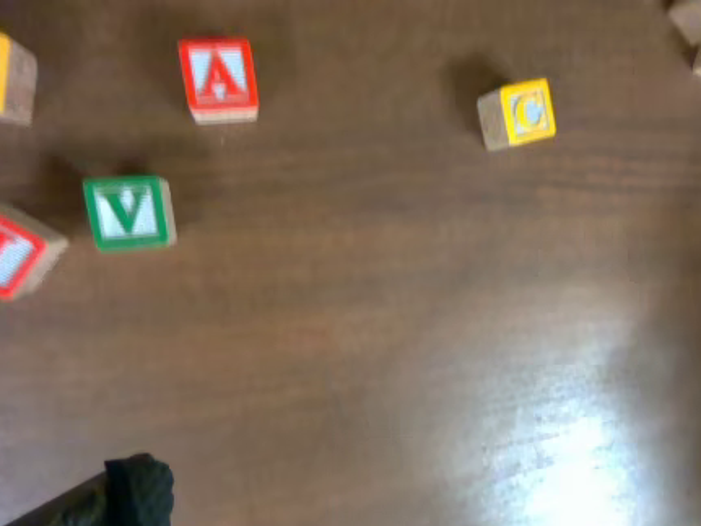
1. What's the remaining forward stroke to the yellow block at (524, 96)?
The yellow block at (524, 96) is 23.0 centimetres ahead.
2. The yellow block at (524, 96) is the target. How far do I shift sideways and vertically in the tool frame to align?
The gripper should go 5.1 centimetres to the right and 4.3 centimetres up.
